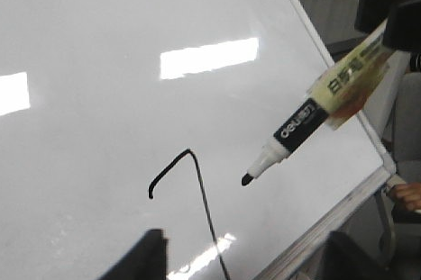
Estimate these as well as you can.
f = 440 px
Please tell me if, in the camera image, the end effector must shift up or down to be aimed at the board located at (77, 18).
up

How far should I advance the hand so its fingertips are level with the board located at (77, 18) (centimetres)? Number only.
24.8

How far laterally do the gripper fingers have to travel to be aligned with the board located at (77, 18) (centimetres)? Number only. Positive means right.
-12.3

